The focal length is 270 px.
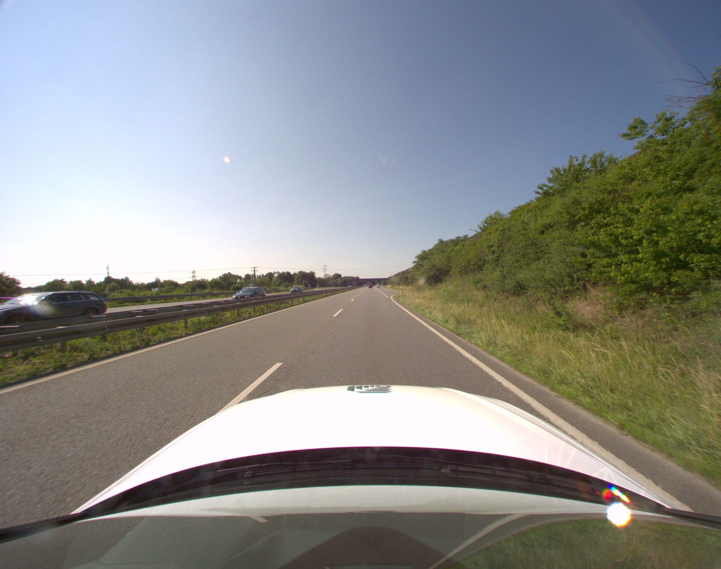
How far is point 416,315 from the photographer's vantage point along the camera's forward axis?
13154mm

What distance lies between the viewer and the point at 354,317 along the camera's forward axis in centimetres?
1259

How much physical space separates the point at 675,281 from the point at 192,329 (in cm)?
1346

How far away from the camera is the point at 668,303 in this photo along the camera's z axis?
19.2ft

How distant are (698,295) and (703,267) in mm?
680

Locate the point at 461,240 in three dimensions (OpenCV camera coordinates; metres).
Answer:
(13.38, -5.86, 37.78)

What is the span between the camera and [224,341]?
7515mm

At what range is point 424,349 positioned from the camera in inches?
245

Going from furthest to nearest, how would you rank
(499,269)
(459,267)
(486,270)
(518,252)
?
(459,267) > (486,270) > (499,269) > (518,252)

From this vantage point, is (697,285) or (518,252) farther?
(518,252)

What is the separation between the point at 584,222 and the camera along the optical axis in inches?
364

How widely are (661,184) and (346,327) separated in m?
9.73

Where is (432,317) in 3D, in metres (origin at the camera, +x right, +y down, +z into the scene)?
(2.79, 1.41, 11.19)

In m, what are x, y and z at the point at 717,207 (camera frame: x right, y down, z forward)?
(7.16, -1.51, 5.49)

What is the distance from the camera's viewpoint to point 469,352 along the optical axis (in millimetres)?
5832

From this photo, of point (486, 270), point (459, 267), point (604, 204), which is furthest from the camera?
point (459, 267)

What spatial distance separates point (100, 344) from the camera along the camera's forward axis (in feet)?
21.7

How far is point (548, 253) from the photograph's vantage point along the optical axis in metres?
11.0

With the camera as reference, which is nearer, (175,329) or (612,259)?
(612,259)

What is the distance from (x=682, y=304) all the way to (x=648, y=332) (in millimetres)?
816

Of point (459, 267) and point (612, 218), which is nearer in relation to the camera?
point (612, 218)

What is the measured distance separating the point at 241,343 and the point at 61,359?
11.3 ft

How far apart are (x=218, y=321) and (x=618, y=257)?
13767 millimetres
